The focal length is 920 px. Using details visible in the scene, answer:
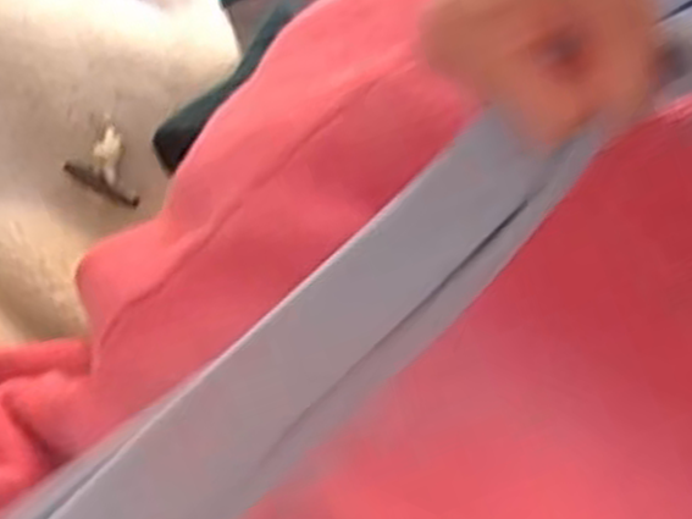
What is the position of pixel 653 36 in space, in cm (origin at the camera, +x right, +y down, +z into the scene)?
(9.8, -7.0, 29.5)

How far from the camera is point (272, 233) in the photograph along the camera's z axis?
1.481 feet

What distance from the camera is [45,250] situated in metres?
0.628

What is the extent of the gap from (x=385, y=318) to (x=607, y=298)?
165 mm

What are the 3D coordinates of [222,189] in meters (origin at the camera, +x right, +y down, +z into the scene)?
(-0.057, -0.031, 0.469)

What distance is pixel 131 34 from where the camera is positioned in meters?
0.700

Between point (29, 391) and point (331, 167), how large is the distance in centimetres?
21.5

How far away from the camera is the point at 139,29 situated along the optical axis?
0.706 meters

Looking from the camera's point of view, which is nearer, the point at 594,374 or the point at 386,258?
the point at 386,258

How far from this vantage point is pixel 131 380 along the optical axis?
46.9 cm

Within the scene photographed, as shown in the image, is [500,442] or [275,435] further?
[500,442]

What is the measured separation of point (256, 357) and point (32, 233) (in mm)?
364

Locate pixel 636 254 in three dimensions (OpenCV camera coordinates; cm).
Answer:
(14.0, -0.3, 43.5)

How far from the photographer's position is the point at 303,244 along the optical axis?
0.446 metres

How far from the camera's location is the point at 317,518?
15.85 inches

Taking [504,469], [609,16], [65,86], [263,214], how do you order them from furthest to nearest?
[65,86] → [263,214] → [504,469] → [609,16]

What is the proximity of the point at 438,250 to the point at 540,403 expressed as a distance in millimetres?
141

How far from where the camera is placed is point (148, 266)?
0.482 meters

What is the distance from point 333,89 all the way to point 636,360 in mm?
197

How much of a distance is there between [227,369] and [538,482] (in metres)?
0.165

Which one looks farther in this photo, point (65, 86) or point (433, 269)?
point (65, 86)

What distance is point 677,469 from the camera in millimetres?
413

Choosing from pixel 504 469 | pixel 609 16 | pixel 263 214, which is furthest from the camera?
pixel 263 214
